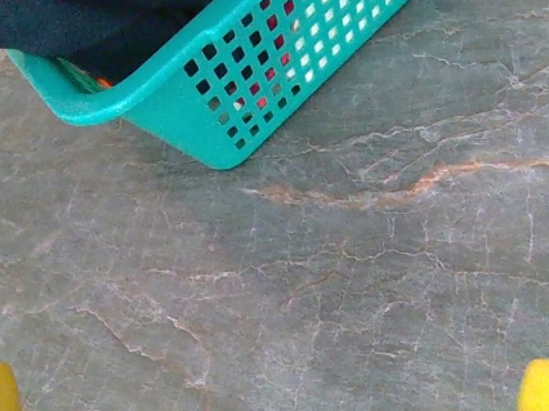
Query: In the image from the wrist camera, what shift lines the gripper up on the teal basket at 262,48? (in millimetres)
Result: Left 2 millimeters, then up 32 millimeters.
